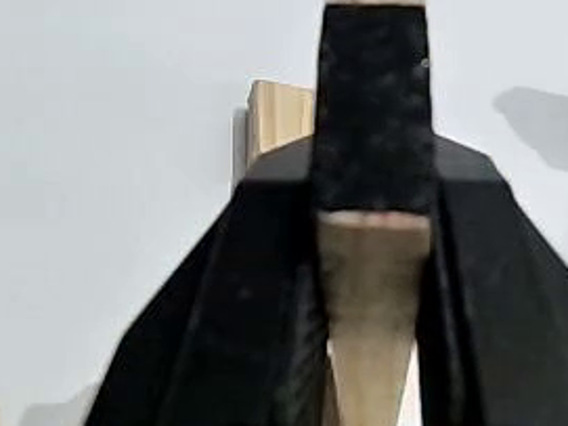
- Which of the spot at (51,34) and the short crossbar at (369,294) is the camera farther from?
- The spot at (51,34).
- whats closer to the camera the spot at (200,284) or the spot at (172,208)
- The spot at (200,284).
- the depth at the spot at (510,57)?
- ~0.294 m.
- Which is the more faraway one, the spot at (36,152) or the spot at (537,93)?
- The spot at (537,93).
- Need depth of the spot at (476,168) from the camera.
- ~0.079 m.
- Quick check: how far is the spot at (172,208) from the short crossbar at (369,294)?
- ~0.170 m.
